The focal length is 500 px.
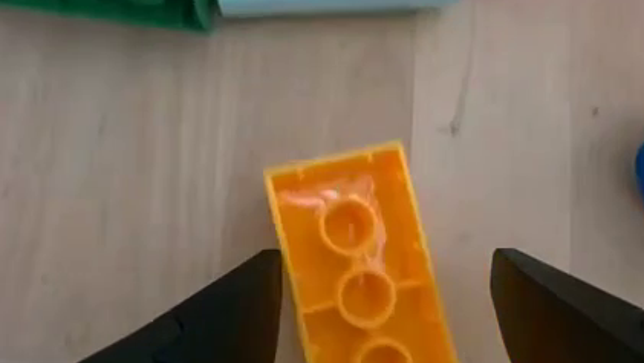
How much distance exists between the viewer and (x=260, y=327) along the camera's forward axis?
86 millimetres

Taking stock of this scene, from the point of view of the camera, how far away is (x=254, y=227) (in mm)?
128

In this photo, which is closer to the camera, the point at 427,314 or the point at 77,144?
the point at 427,314

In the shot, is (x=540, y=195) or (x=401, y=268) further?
(x=540, y=195)

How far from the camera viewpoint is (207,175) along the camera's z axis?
130 millimetres

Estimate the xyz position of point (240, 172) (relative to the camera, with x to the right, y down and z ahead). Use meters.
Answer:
(-0.021, -0.002, 0.131)

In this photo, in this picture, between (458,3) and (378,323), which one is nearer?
(378,323)

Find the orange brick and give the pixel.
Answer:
[369, 297]

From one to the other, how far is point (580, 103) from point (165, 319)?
127 millimetres

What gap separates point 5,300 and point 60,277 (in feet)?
0.045

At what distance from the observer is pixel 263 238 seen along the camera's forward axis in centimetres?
12.8

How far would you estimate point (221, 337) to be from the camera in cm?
6.8

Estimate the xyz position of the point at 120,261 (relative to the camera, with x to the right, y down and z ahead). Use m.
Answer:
(-0.050, 0.020, 0.125)

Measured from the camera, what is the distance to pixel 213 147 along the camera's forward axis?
131mm

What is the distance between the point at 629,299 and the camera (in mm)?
133

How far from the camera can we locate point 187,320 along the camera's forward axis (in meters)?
0.071

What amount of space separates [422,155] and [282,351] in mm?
63
